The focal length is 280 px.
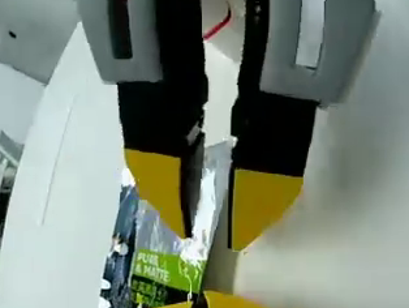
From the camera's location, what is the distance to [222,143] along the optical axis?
0.159 metres

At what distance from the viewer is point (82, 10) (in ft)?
0.206

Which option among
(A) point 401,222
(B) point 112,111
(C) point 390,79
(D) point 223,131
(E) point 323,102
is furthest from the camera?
(B) point 112,111

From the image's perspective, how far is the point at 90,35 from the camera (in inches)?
2.62

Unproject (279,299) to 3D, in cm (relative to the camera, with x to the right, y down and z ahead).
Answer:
(3.4, 6.3, 10.7)

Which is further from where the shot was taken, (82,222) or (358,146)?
(82,222)

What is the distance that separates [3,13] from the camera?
2.283 metres

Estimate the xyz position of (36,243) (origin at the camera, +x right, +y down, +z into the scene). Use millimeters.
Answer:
(-278, 147, 382)

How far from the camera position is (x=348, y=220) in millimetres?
101

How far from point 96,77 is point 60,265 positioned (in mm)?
304

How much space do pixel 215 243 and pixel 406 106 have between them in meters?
0.117

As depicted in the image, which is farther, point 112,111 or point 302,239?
point 112,111

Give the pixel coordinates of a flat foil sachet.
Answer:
[161, 270]

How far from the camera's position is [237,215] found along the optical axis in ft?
0.292

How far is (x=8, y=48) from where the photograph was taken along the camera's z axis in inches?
109.34

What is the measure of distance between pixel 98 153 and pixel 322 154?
0.830ft

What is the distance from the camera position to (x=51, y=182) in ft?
1.362

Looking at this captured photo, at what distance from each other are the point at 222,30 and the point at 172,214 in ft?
0.365
